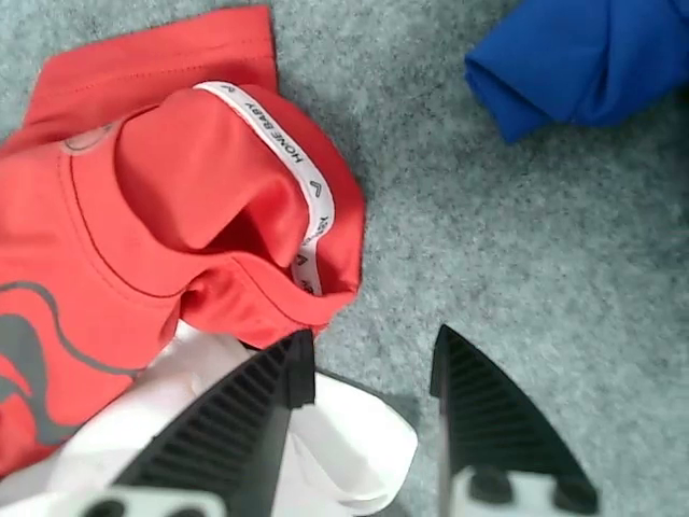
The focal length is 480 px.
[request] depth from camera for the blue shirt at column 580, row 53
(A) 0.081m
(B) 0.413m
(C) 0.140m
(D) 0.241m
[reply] (C) 0.140m
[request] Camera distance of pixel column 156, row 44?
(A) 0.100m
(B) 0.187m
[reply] (B) 0.187m
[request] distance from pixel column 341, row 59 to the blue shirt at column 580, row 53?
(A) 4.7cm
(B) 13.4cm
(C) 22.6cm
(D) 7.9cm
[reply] (D) 7.9cm
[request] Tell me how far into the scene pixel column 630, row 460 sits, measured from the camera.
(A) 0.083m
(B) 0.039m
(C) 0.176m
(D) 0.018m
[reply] (C) 0.176m
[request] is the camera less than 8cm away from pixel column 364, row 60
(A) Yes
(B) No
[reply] (B) No
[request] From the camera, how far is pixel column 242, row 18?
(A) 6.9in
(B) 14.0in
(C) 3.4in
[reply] (A) 6.9in
